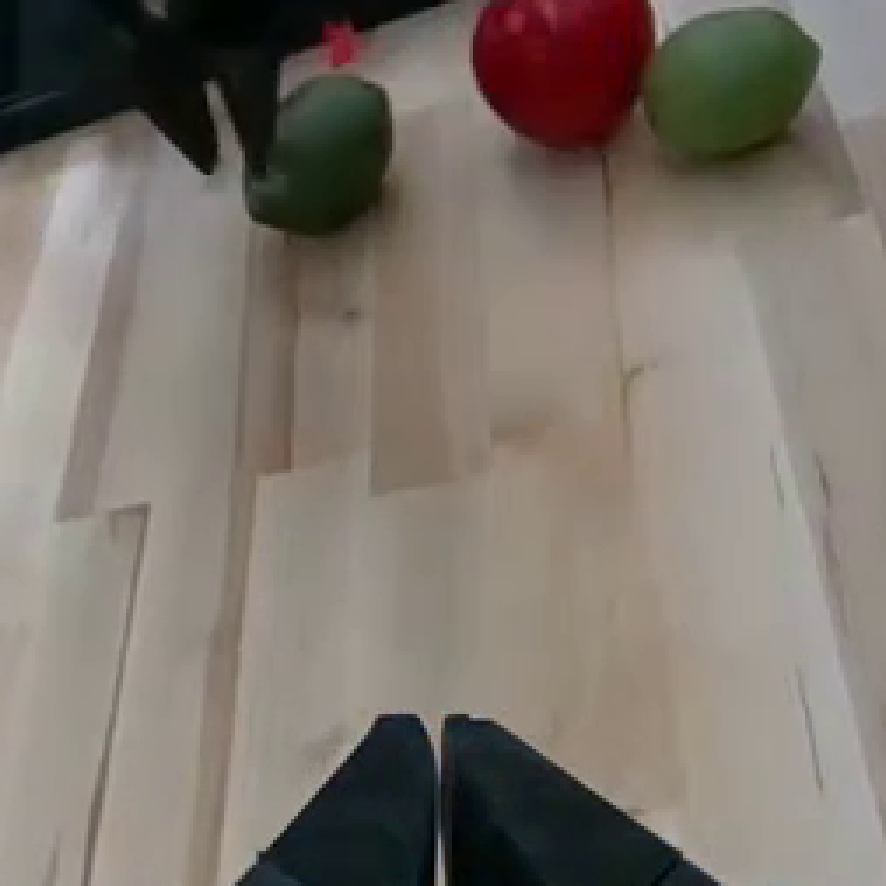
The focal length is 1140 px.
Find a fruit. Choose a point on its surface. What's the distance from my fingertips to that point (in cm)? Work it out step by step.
Where the fingertips would meet: pixel (437, 762), depth: about 11.0 cm
Fruit: pixel (737, 57), depth: about 38.9 cm
Ahead = object depth - fingertip depth = 38.9 - 11.0 = 27.9 cm
Right of the fingertips: about 13.0 cm
Down from the fingertips: about -19.4 cm
Straight-line distance = sqrt(ahead^2 + right^2 + down^2) = sqrt(27.9^2 + 13.0^2 + (-19.4)^2) = 36.4 cm
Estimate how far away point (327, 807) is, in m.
0.08
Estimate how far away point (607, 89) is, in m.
0.42
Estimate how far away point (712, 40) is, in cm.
39.2
